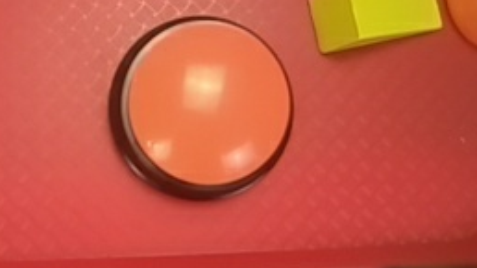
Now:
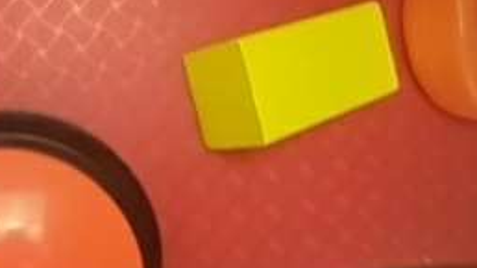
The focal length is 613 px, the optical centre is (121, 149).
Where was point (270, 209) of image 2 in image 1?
[359, 95]
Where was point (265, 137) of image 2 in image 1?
[360, 35]
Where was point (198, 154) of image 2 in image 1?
[315, 56]
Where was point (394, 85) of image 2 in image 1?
[439, 24]
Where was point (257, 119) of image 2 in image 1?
[355, 25]
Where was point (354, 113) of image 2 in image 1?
[413, 39]
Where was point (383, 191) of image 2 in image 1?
[432, 90]
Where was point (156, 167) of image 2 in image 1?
[289, 62]
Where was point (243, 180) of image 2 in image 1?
[342, 75]
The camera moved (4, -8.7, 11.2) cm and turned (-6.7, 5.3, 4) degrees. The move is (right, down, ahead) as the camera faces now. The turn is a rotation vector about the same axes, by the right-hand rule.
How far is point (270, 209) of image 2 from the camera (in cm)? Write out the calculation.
Match in image 1: (359, 95)
Lens distortion: small
Corrected for the turn = (359, 95) rotated by (6.7, -5.3, -4) degrees = (293, 10)
Shift in y = 10 − 209 = -199 px
Pixels from centre = 10 − 149 = -139 px
Depth = (focal length × move down − pixels from centre × move ahead) / shift = (613 × (-8.7) − (-139) × 11.2) / (-199) = (-5333.1 − (-1556.8)) / (-199) = -3776.3 / (-199) = 19.0 cm
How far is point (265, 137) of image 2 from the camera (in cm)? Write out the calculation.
Match in image 1: (360, 35)
Lens distortion: small
Corrected for the turn = (360, 35) rotated by (6.7, -5.3, -4) degrees = (292, -51)
Shift in y = -51 − 137 = -188 px
Pixels from centre = -51 − 149 = -200 px
Depth = (focal length × move down − pixels from centre × move ahead) / shift = (613 × (-8.7) − (-200) × 11.2) / (-188) = (-5333.1 − (-2240)) / (-188) = -3093.1 / (-188) = 16.5 cm
